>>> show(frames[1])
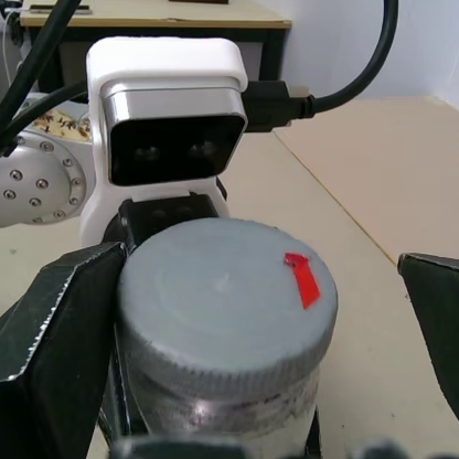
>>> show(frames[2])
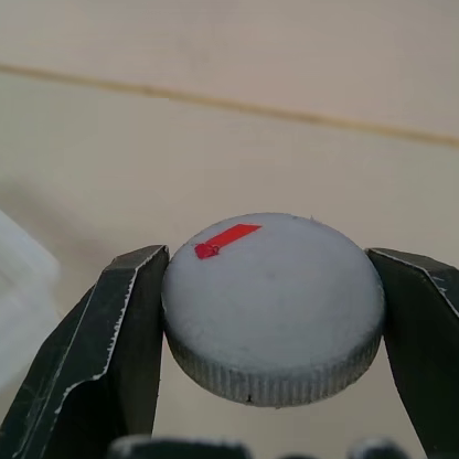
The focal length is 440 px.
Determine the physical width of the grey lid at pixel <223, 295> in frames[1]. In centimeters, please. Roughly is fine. 4
